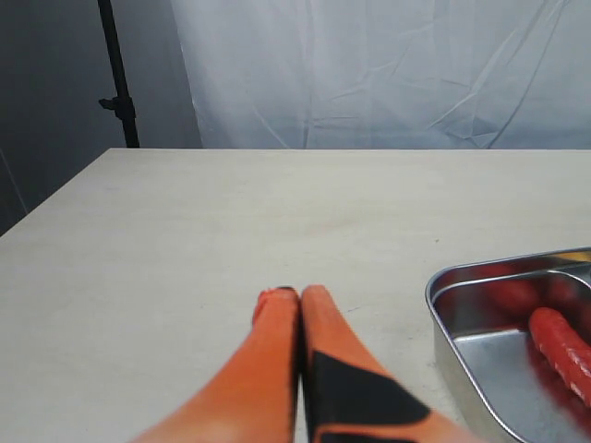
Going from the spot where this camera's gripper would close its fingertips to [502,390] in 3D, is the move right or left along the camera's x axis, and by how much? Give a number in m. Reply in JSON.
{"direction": "right", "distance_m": 0.146}

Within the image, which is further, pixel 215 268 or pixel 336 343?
pixel 215 268

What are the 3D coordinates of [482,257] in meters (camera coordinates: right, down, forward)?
(0.185, 0.055, 0.449)

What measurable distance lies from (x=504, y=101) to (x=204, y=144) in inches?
19.32

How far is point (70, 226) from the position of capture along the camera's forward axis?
54.1cm

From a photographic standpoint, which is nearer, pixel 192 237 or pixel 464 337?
pixel 464 337

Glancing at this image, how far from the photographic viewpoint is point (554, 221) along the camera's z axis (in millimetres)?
494

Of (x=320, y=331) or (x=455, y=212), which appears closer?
(x=320, y=331)

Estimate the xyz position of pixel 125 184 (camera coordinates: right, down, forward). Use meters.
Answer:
(-0.233, -0.023, 0.629)

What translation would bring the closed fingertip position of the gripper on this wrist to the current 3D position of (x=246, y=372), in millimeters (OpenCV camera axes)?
(-10, -3, -43)

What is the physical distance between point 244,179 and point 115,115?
334 mm

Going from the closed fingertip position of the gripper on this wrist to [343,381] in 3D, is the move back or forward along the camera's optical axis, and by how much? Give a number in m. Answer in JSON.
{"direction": "back", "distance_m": 0.046}

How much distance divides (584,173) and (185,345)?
52.3 cm

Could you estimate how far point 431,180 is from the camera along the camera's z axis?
0.59 m

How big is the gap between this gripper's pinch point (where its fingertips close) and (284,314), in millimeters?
23

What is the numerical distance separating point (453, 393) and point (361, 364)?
277mm

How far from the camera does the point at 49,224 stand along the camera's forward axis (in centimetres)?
54.8

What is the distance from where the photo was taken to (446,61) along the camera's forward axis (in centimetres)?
66.7

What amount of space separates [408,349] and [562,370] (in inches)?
4.10

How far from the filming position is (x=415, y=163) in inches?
24.83

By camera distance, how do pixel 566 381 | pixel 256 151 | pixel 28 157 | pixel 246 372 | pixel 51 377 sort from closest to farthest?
1. pixel 246 372
2. pixel 566 381
3. pixel 51 377
4. pixel 256 151
5. pixel 28 157

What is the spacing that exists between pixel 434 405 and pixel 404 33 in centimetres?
51.6

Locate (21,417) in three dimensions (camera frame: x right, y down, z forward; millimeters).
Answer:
(-193, 154, 325)

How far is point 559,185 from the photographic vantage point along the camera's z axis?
1.833ft

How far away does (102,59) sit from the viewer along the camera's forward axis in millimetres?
804

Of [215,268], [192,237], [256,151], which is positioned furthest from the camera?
[256,151]

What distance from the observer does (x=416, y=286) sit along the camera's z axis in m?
0.42
